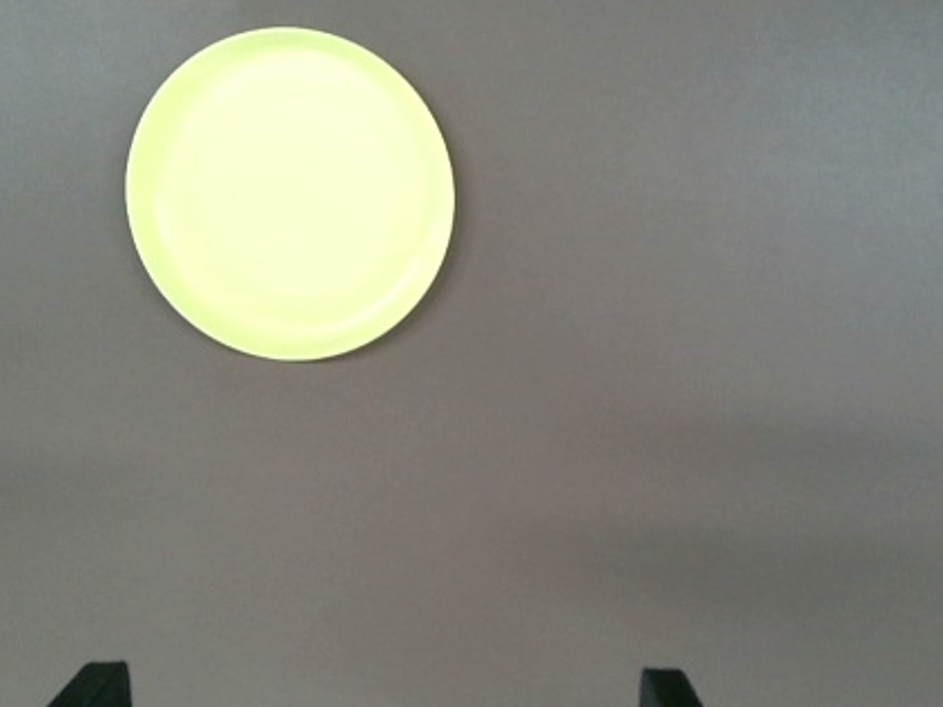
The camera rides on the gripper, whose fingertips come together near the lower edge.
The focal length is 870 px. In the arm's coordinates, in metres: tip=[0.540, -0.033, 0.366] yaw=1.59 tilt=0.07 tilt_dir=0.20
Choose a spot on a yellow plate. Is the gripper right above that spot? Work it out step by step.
Yellow plate: pixel (293, 195)
Going straight down, the gripper lands at: (420, 364)
Offset right in the image ≈ -0.072 m
Offset up in the image ≈ 0.102 m
Image right, in the arm's axes = (cos(yaw), sin(yaw)) = (cos(1.59), sin(1.59)) = (-0.019, 1.000)
Image up, in the arm's axes = (-sin(yaw), cos(yaw)) = (-1.000, -0.019)
Move = offset right × image right + offset up × image up = -0.072 × (-0.019, 1.000) + 0.102 × (-1.000, -0.019) = (-0.101, -0.074) m
New position = tip + move = (0.540, -0.033) + (-0.101, -0.074) = (0.439, -0.107) m
Length of the move = √((-0.101)² + (-0.074)²) = 0.125 m
Lined up (within 0.02 m)? 0.125 ≥ 0.02, so no
